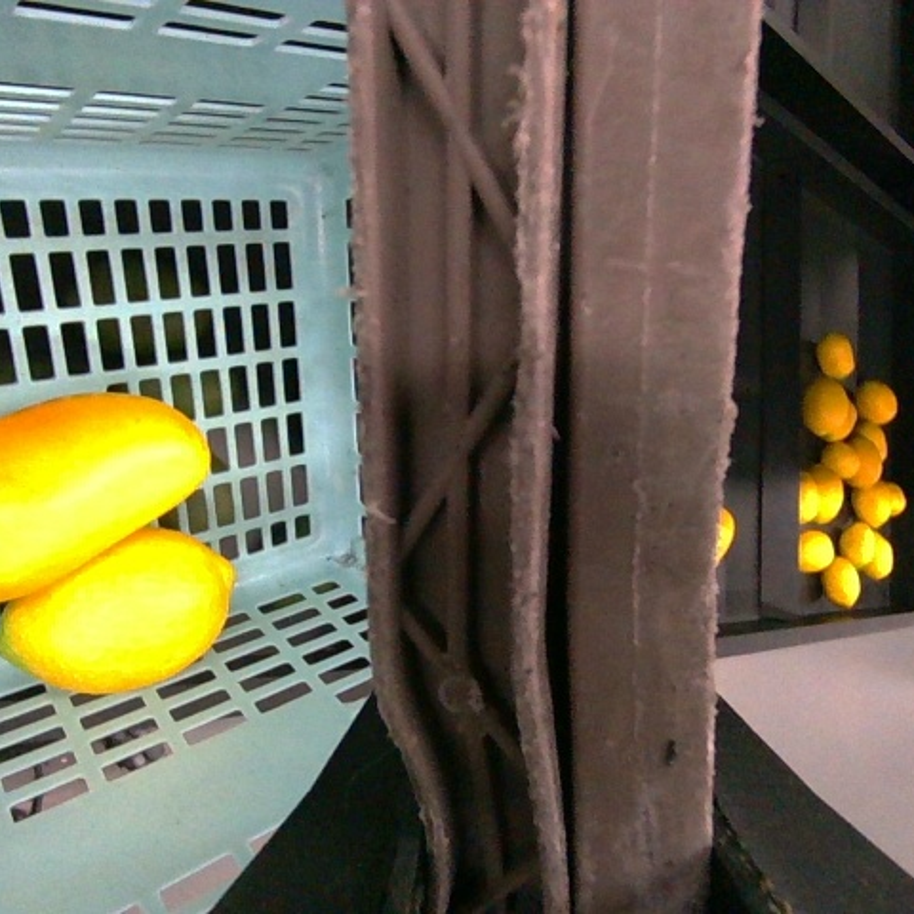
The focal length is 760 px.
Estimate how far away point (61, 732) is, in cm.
27.2
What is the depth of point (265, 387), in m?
0.347
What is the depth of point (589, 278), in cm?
6.7
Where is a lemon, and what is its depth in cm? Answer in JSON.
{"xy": [124, 612], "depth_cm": 26.8}
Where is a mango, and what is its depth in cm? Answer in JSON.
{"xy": [18, 501], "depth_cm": 24.1}
